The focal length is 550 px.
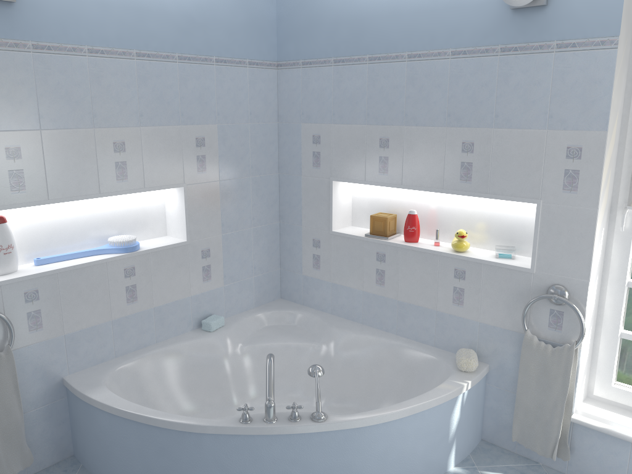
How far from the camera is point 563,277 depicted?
2.55 meters

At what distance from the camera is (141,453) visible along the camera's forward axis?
248cm

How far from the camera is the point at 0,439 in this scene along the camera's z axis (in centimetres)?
249

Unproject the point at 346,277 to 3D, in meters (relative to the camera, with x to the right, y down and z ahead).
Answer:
(0.19, 0.25, 3.43)

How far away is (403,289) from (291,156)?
1.14 metres

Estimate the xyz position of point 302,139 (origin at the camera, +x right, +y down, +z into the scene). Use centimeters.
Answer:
(-8, -62, 348)

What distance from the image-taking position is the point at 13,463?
2545 millimetres

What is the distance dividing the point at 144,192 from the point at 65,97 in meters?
0.74

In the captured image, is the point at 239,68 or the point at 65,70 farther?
the point at 239,68

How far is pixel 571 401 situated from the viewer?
2595mm

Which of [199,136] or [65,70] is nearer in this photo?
[65,70]

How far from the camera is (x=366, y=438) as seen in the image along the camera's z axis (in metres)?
2.42

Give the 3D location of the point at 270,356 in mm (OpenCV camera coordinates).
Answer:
(-209, 551, 2524)

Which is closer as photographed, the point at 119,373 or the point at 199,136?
the point at 119,373

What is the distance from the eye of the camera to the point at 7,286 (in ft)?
8.14

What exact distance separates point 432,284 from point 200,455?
149cm

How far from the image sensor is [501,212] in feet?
9.48

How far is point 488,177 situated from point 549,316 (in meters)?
0.73

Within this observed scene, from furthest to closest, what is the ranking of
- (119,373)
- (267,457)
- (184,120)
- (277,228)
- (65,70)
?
1. (277,228)
2. (184,120)
3. (119,373)
4. (65,70)
5. (267,457)

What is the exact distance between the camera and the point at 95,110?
2.66 m

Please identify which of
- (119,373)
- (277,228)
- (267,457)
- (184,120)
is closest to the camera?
(267,457)

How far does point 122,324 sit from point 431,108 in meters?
2.01

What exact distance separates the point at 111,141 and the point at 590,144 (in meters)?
2.25
